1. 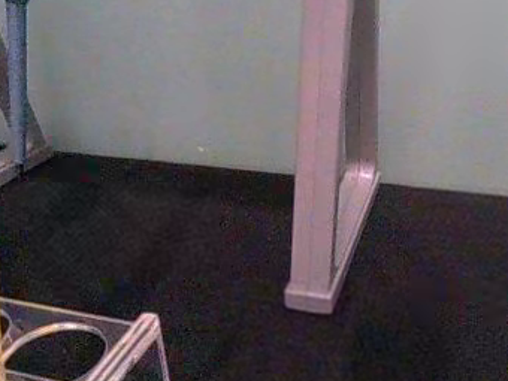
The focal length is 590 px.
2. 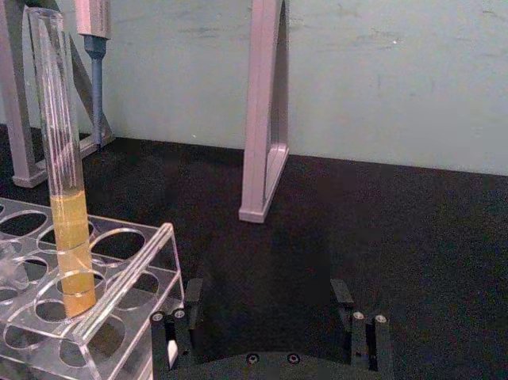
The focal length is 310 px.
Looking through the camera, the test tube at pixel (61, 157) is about one hundred seventy-two millimetres away.
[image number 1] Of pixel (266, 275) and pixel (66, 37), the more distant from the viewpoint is pixel (66, 37).
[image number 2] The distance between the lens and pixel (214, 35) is four hundred five millimetres.
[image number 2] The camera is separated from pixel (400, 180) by three hundred eighty-six millimetres.
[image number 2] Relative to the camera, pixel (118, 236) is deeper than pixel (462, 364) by one hundred two millimetres.
